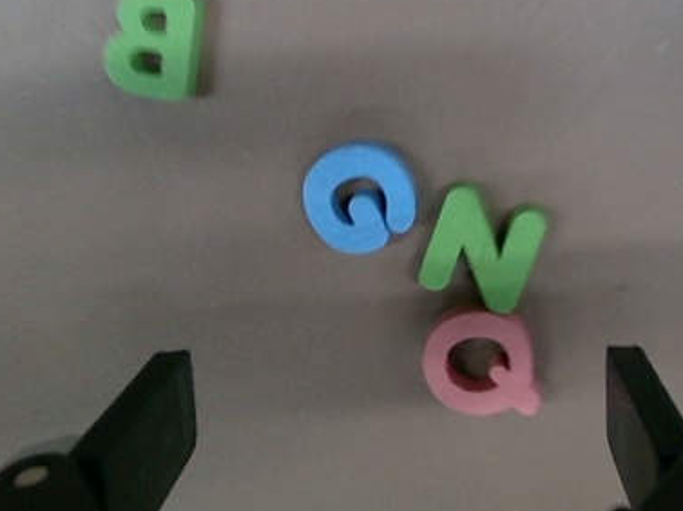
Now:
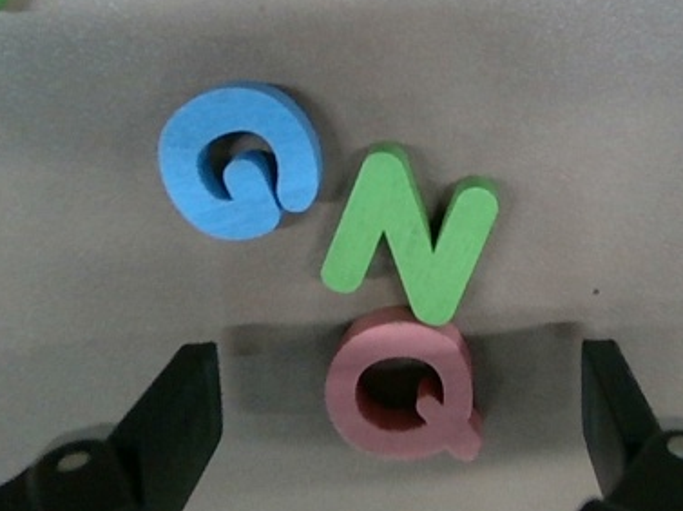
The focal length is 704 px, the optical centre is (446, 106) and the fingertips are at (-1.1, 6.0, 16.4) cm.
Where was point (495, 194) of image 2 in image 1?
[543, 216]
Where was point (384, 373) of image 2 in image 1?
[465, 347]
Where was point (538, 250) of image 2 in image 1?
[578, 255]
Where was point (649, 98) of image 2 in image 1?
[657, 138]
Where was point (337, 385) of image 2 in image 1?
[431, 359]
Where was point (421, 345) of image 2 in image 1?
[491, 328]
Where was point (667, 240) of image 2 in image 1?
[676, 246]
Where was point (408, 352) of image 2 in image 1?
[482, 333]
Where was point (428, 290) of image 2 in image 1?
[496, 288]
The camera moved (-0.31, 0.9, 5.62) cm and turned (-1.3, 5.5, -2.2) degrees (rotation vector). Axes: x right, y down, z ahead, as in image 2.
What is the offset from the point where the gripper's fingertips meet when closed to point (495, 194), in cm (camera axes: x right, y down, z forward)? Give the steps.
Same point in image 1: (543, 216)
Lens distortion: small
Without the rotation = (543, 216) rotated by (1.3, -5.5, 2.2) degrees = (471, 201)
Shift in x = 471 - 495 = -24 px
Pixels from centre = 471 - 446 = 25 px
Depth = (focal length * move right - pixels from centre * move ahead) / shift = (704 * (-0.31) - 25 * 5.62) / (-24) = (-218.24 - 140.5) / (-24) = -358.74 / (-24) = 14.9 cm
Right of the camera = (x - centre x) * depth / focal length = (495 - 446) * 14.9 / 704 = 1.0 cm
Down from the camera = (y - centre y) * depth / focal length = (194 - 106) * 14.9 / 704 = 1.9 cm
Offset = (right, down, depth) - fingertips = (1.0, 1.9, 14.9) - (-1.1, 6.0, 16.4) = (2.1, -4.1, -1.5) cm
Between the fingers? no
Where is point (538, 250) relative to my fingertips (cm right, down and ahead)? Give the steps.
Same point in image 1: (578, 255)
Lens distortion: small
Without the rotation = (578, 255) rotated by (1.3, -5.5, 2.2) degrees = (503, 240)
Shift in x = 503 - 538 = -35 px
Pixels from centre = 503 - 446 = 57 px
Depth = (focal length * move right - pixels from centre * move ahead) / shift = (704 * (-0.31) - 57 * 5.62) / (-35) = (-218.24 - 320.34) / (-35) = -538.58 / (-35) = 15.4 cm
Right of the camera = (x - centre x) * depth / focal length = (538 - 446) * 15.4 / 704 = 2.0 cm
Down from the camera = (y - centre y) * depth / focal length = (250 - 106) * 15.4 / 704 = 3.1 cm
Offset = (right, down, depth) - fingertips = (2.0, 3.1, 15.4) - (-1.1, 6.0, 16.4) = (3.1, -2.9, -1.0) cm
Between the fingers? no
